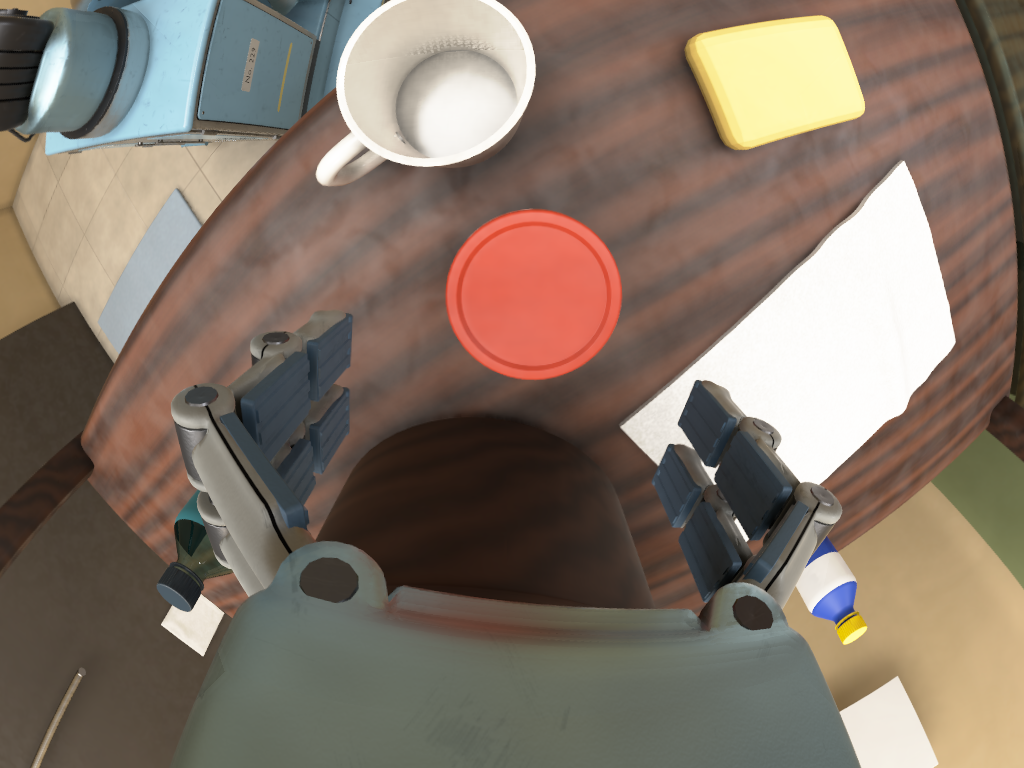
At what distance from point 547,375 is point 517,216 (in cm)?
7.4

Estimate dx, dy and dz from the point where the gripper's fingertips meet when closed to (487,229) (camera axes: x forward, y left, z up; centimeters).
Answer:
(2.0, 1.2, 7.2)

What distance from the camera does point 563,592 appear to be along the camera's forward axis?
17.4 centimetres

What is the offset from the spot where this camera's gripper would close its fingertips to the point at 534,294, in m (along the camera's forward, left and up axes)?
(0.035, -0.008, 0.047)

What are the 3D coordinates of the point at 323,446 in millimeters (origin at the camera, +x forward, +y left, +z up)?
(125, 60, -20)

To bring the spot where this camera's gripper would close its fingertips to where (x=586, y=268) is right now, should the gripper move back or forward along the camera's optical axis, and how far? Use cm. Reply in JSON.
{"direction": "forward", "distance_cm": 2.9}

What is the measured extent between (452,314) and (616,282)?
0.241 ft

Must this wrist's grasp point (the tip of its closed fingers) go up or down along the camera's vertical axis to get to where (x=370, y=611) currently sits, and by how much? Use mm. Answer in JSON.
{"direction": "down", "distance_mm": 19}

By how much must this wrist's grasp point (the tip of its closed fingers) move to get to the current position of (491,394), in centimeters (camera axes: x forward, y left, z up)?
(15.7, 1.7, 0.0)

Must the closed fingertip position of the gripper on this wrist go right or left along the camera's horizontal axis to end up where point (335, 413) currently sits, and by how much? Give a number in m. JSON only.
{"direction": "left", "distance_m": 0.061}

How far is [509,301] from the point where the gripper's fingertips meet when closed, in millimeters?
57

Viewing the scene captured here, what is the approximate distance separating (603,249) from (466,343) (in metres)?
0.074

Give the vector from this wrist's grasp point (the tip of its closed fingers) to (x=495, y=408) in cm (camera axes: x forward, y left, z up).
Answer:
(16.2, 1.4, -1.0)

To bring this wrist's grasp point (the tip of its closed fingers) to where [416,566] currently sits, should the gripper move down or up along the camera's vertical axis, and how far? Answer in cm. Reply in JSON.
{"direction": "down", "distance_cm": 7.4}

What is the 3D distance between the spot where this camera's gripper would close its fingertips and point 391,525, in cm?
10.6

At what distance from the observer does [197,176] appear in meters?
0.894

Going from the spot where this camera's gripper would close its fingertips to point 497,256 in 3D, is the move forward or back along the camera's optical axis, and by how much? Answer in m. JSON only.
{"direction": "forward", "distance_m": 0.027}

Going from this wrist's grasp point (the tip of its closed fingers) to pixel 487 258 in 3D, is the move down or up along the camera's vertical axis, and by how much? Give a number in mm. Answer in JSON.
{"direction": "up", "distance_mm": 62}

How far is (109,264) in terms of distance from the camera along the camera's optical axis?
0.982 metres

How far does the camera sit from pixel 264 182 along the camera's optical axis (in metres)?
0.233
